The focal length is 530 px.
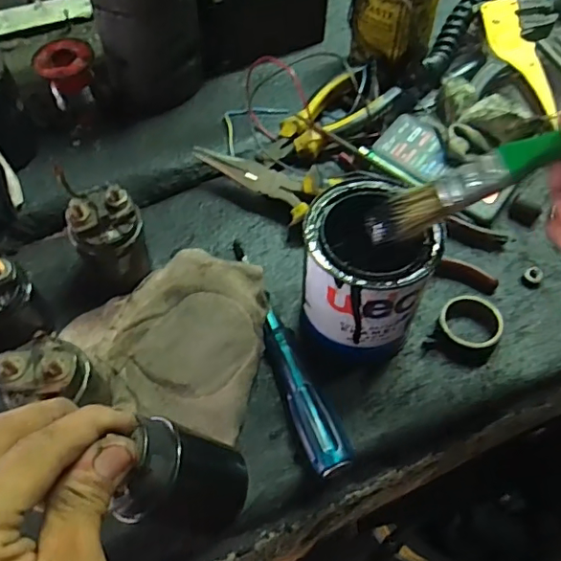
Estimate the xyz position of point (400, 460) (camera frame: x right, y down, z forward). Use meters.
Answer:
(0.083, 0.124, 0.368)

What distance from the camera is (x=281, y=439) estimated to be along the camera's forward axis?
355mm

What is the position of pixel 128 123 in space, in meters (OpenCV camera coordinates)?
(-0.142, -0.146, 0.498)

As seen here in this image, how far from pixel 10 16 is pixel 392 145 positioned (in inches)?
16.52

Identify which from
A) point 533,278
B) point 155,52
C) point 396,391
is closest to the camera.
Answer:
point 396,391

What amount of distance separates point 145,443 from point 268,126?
1.124 feet

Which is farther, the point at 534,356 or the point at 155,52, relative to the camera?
the point at 155,52

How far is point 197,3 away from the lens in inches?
19.02

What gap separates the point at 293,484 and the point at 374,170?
263 mm

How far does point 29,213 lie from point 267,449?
0.926 ft

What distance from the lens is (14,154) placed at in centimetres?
44.6

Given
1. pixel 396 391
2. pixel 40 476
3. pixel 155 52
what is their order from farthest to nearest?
pixel 155 52
pixel 396 391
pixel 40 476

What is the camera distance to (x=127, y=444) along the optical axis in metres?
0.229

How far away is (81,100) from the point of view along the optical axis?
49.6 cm

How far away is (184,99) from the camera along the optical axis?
511mm

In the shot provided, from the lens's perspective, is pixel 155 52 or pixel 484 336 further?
pixel 155 52

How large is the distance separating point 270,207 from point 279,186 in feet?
0.081

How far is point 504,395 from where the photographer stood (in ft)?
1.234

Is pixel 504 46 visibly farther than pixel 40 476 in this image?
Yes

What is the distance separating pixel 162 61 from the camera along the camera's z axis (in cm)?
47.6

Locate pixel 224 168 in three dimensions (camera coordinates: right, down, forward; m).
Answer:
(-0.047, -0.095, 0.448)

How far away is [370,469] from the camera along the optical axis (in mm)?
361

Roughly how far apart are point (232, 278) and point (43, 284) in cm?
15.1
